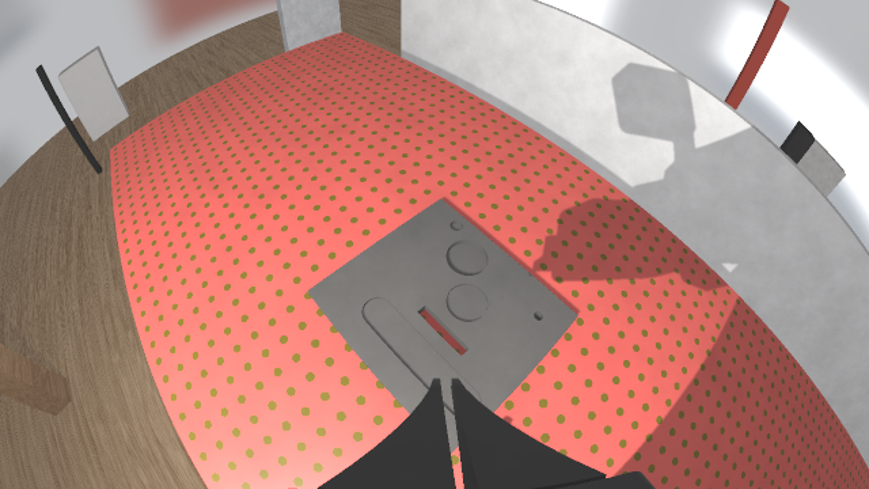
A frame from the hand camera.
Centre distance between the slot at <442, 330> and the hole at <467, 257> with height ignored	0.08 meters
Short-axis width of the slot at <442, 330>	0.01 meters
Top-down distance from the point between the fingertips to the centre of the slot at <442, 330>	0.08 meters
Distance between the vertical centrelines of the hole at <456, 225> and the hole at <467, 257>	0.04 meters
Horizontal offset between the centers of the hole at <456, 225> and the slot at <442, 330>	0.12 meters
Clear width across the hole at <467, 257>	0.04 meters
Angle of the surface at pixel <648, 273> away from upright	90 degrees
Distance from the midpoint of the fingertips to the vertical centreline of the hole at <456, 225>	0.20 meters
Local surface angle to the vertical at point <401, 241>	90 degrees
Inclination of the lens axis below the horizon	56 degrees
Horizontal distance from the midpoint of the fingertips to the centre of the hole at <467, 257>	0.16 meters
